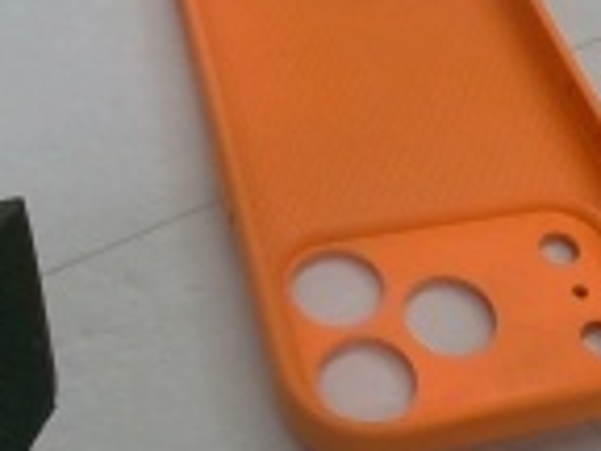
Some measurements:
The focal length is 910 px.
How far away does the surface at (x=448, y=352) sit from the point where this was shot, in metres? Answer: 0.157 m
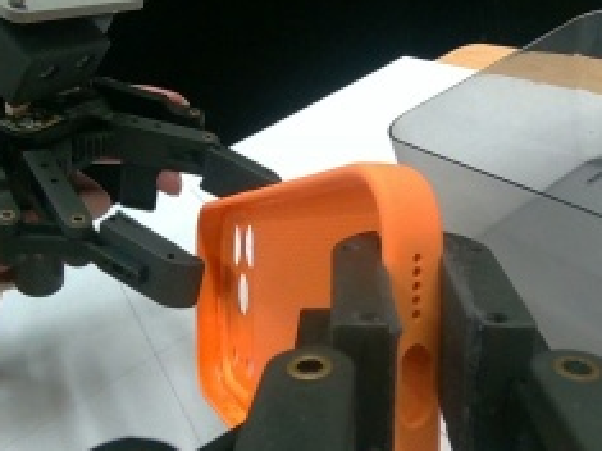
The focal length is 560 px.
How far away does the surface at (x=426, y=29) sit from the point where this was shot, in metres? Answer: 1.309 m
